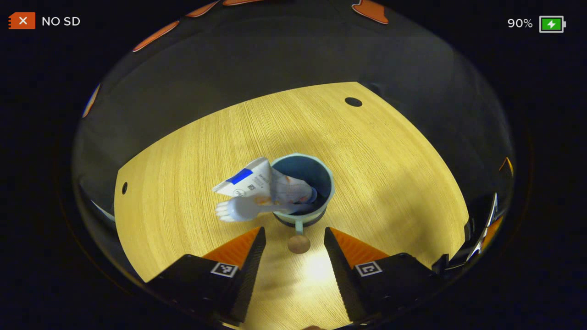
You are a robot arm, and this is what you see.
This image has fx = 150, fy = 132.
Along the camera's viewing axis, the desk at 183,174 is 27.7 cm out.
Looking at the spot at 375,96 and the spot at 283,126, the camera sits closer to the spot at 283,126.
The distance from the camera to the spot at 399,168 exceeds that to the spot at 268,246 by 6.0 cm.
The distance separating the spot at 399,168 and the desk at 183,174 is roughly 49.2 cm.
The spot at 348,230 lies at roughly 20.8 cm from the camera.
